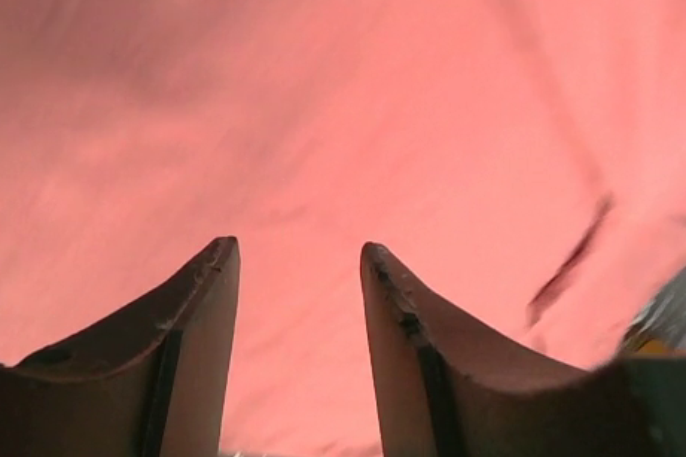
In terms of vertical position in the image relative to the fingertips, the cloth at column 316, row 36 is further up.
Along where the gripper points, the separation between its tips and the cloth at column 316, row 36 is 92 mm.
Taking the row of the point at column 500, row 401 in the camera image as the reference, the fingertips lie above it.
